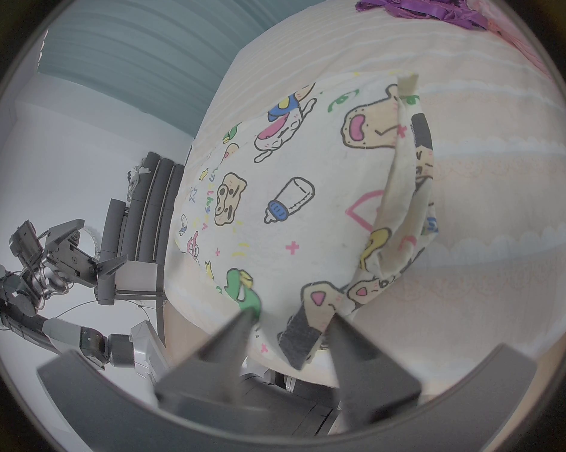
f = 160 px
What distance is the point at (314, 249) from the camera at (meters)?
0.073 m
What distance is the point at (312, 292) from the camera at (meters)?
0.070 m
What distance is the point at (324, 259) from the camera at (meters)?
0.069 m
